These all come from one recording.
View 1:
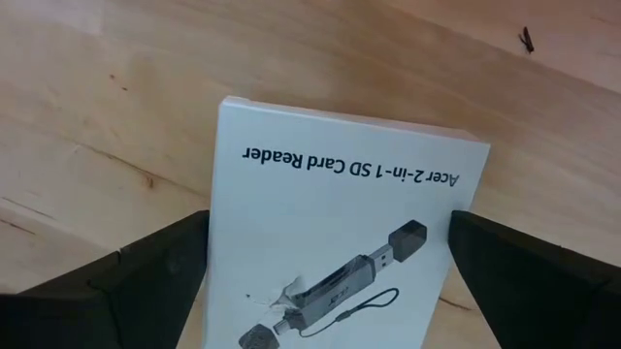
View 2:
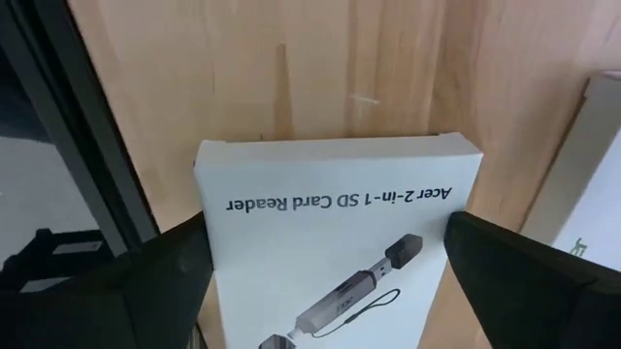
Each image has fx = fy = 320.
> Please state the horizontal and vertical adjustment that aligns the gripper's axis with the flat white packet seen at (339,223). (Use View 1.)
Left: 0.1 centimetres, up: 0.3 centimetres.
